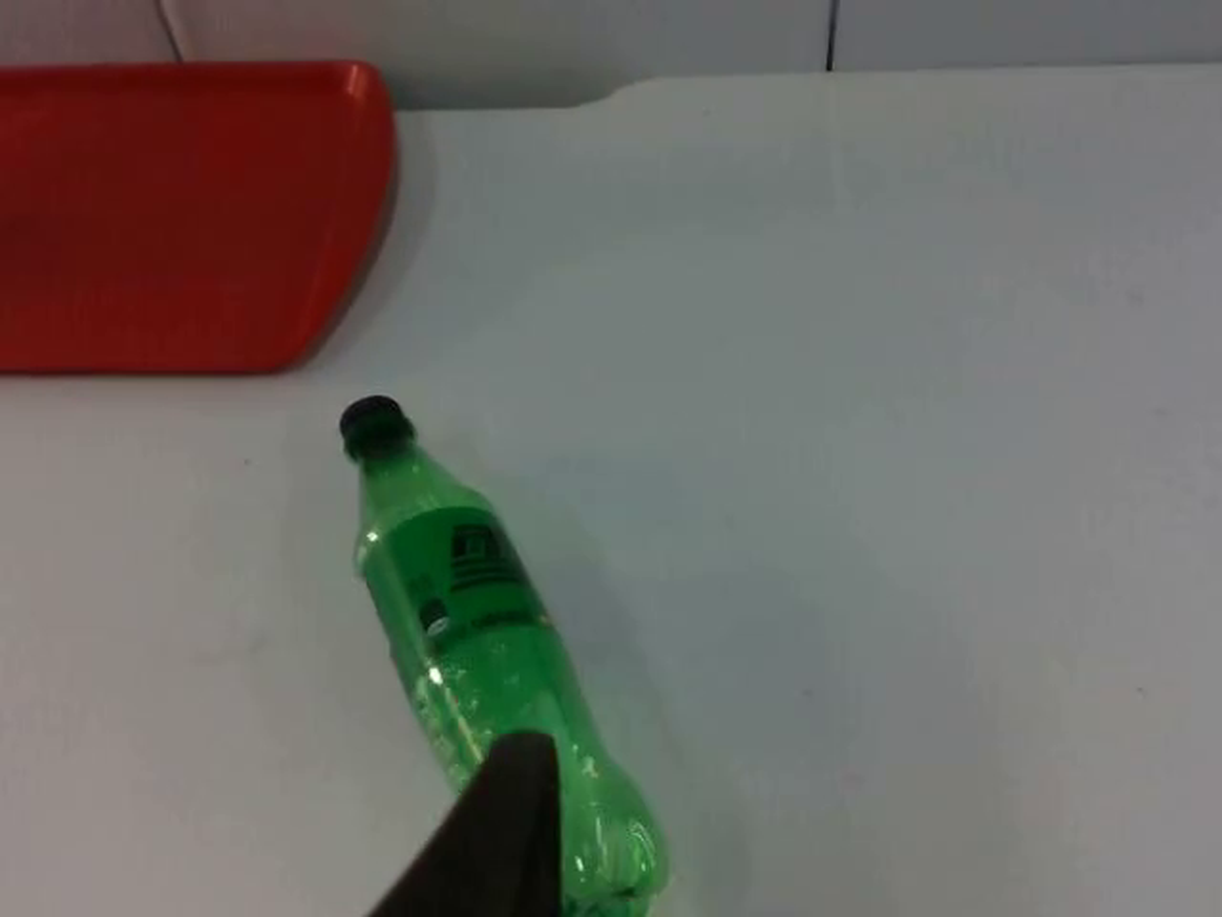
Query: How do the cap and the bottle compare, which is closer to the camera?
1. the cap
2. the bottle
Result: 2.
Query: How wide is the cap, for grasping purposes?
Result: 2.8 centimetres
